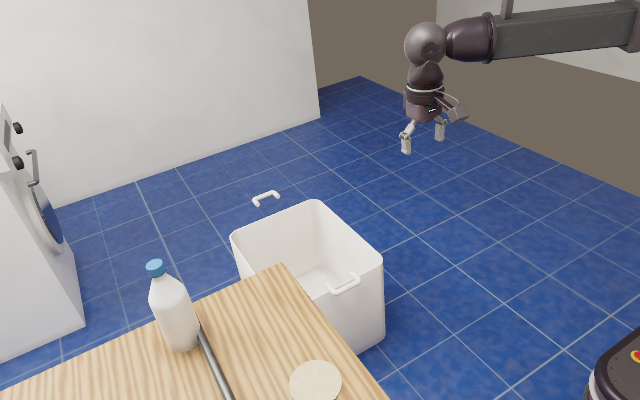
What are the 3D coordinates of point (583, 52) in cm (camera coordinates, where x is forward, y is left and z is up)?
(409.5, -239.7, 134.2)

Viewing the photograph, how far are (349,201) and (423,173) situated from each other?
1.838 feet

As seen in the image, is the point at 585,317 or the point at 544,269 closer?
the point at 585,317

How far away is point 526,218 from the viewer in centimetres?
248.8

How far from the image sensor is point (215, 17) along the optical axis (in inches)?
120.41

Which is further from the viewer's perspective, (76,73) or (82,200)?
(82,200)

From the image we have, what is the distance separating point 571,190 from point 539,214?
0.330 m

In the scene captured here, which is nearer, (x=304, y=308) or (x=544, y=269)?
(x=304, y=308)

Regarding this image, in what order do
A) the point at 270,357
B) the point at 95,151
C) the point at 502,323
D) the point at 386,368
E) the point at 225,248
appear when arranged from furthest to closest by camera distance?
the point at 95,151 → the point at 225,248 → the point at 502,323 → the point at 386,368 → the point at 270,357

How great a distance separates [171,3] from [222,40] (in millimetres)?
405

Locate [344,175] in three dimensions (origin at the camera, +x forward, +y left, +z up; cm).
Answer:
(305.6, -16.6, 16.6)

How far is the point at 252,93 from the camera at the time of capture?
3.446 m

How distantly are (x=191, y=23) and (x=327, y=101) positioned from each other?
149.3 centimetres

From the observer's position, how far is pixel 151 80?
3.035m

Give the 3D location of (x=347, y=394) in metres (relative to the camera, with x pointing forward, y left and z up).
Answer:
(0.825, -0.050, -0.356)

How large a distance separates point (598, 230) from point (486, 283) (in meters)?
0.738

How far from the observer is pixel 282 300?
103.2 centimetres

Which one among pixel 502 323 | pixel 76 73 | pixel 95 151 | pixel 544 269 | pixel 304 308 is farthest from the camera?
pixel 95 151

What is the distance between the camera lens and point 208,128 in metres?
3.395

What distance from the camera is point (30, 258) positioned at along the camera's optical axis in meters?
1.895

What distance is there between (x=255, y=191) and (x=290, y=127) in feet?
3.103

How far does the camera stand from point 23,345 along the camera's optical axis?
2057 millimetres

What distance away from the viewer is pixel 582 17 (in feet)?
2.347
